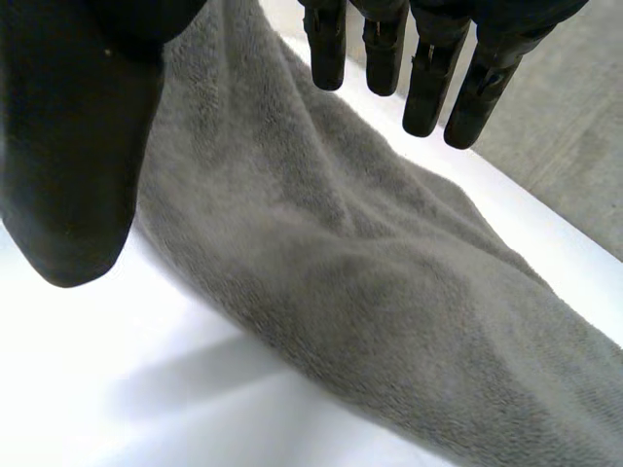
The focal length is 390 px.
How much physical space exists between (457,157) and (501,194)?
0.099m

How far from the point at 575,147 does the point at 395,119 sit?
0.284 m

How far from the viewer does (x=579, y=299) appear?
1.433 ft

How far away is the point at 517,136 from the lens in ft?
2.099

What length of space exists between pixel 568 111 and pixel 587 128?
0.039 meters

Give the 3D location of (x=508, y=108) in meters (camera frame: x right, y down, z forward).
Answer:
(0.339, -0.206, 0.644)

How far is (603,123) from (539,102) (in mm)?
94

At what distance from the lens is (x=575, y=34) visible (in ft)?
1.845

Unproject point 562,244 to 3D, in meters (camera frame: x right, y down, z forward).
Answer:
(0.352, 0.020, 0.526)

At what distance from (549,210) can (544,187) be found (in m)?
0.040

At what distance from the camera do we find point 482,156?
0.687 metres

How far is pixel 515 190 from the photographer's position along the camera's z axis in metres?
0.621

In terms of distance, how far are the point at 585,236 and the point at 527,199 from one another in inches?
3.84

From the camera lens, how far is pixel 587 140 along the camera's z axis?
56.7cm

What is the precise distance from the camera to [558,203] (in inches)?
23.83

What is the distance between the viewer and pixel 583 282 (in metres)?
0.468

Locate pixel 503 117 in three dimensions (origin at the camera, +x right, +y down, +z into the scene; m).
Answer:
(0.335, -0.194, 0.652)

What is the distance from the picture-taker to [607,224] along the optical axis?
1.840 ft
